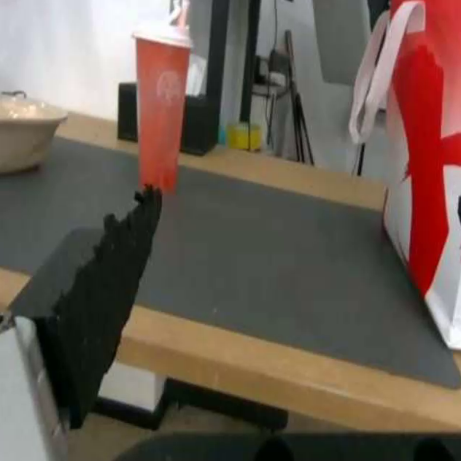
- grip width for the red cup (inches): 2.6
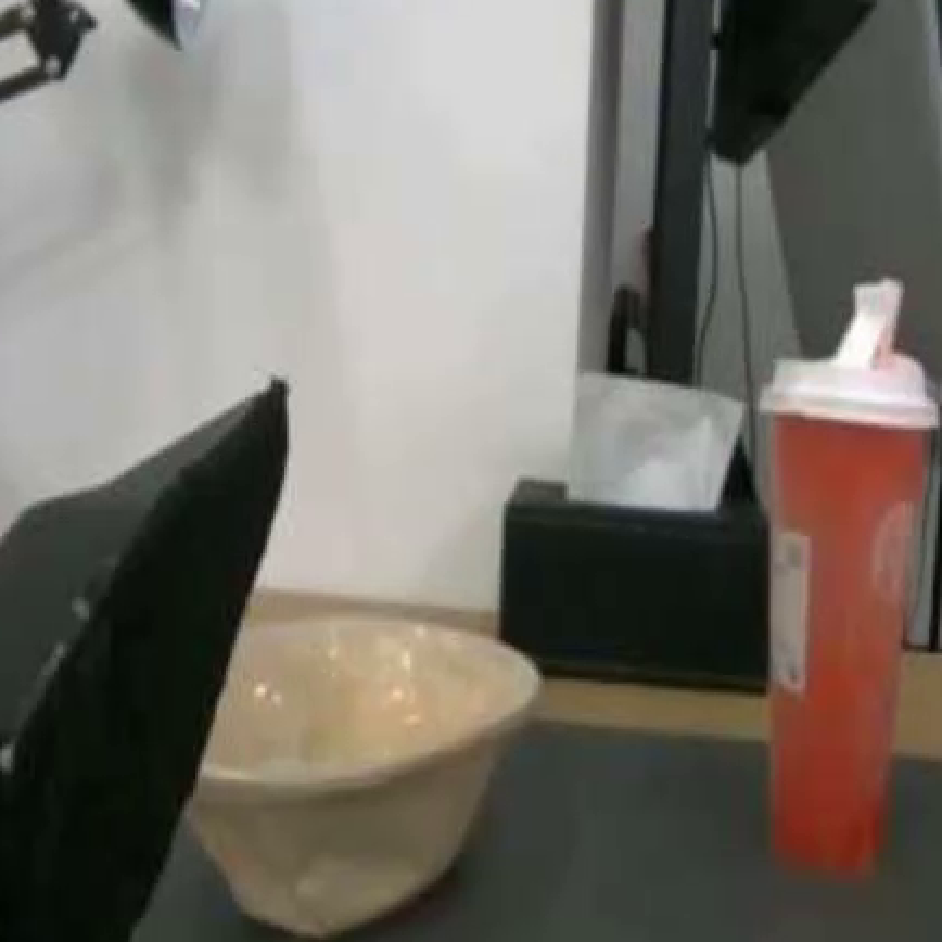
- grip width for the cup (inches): 2.6
